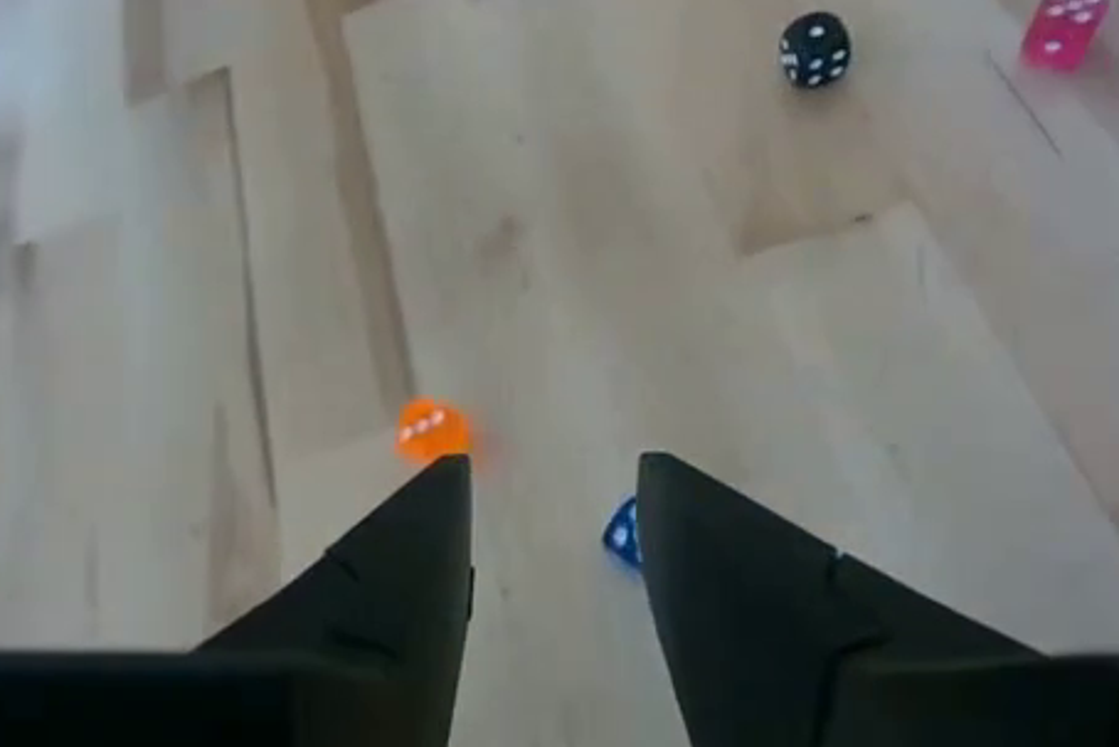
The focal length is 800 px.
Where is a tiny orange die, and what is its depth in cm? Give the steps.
Position in the image: (427, 427)
Endpoints: (398, 431), (472, 431)
Size in the image = 472 - 398 = 74 px
Real size ~ 1.8 cm
Depth = focal length * real size / size in the image = 800 * 1.8 / 74 = 19.5 cm
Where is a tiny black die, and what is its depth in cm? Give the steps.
Position in the image: (812, 48)
Endpoints: (815, 13), (815, 87)
Size in the image = 87 - 13 = 74 px
Real size ~ 1.9 cm
Depth = focal length * real size / size in the image = 800 * 1.9 / 74 = 20.5 cm
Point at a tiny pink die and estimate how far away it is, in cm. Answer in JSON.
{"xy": [1063, 23], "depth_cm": 19.1}
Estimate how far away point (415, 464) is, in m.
0.201
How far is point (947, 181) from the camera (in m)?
0.193
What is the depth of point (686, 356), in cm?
19.3
